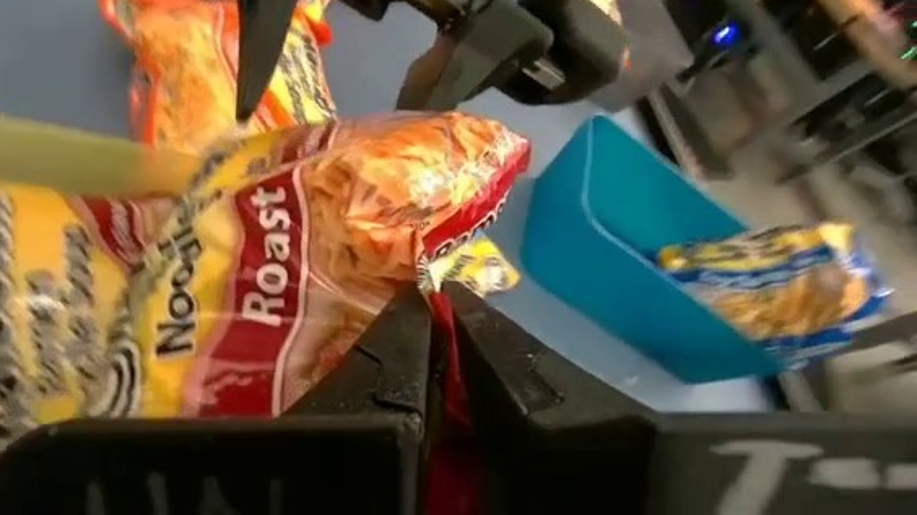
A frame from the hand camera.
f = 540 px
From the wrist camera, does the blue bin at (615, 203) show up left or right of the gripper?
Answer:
right
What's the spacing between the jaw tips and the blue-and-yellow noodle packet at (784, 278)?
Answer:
~340 mm
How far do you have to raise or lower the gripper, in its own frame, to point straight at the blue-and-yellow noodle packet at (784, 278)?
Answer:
101 mm down
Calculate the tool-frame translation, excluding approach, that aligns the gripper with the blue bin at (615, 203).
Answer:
162 mm right and 80 mm down
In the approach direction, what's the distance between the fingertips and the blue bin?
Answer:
~303 mm
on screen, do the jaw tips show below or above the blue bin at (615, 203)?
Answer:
below
